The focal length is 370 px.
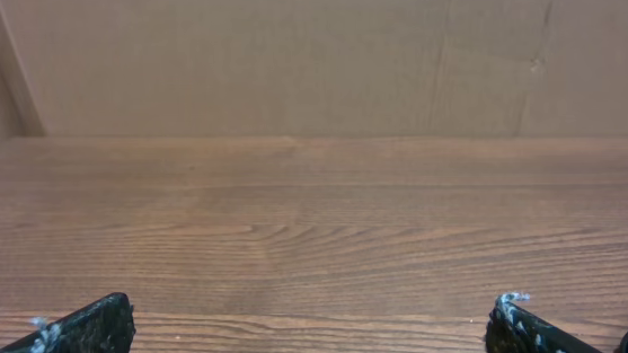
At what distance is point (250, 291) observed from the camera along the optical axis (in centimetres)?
32.2

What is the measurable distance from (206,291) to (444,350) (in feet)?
0.66

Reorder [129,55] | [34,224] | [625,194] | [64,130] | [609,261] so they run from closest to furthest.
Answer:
[609,261], [34,224], [625,194], [129,55], [64,130]

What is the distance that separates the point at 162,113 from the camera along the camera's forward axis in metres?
0.62

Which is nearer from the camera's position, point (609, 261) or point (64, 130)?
point (609, 261)

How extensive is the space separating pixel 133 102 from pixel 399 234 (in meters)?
0.49

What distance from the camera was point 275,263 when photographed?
0.35 m

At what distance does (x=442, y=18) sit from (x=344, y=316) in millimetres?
446

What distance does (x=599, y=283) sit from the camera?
322 mm

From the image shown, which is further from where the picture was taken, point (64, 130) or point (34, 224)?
point (64, 130)

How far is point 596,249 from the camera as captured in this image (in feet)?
1.19

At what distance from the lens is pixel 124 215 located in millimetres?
427

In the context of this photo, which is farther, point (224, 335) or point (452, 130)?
point (452, 130)

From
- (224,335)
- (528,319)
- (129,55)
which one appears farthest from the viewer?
(129,55)

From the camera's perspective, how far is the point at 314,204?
0.44 m

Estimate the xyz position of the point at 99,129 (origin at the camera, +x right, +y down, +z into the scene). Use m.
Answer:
(-0.375, -0.083, 0.640)

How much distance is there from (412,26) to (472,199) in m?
0.27

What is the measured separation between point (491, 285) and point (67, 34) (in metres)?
0.67

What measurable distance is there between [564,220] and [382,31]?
347 millimetres

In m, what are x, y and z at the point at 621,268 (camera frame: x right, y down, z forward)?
(0.289, 0.087, 0.337)

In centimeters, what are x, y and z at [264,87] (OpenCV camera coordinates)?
(-7.9, -14.2, 59.1)

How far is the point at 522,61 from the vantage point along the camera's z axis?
557 millimetres

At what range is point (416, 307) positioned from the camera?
0.30m
